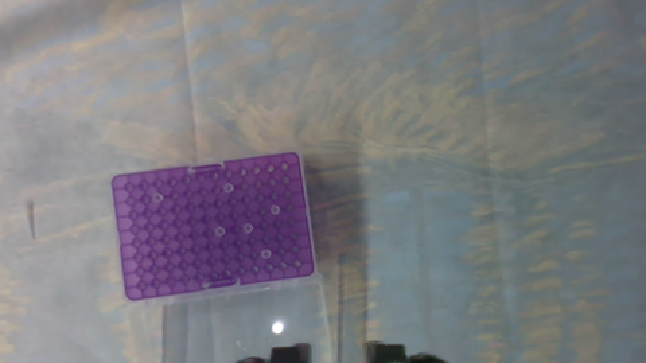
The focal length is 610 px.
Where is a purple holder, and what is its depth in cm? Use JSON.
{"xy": [213, 219], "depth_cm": 38.3}
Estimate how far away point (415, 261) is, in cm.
42.8
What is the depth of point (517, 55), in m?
0.430
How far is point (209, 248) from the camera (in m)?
0.383
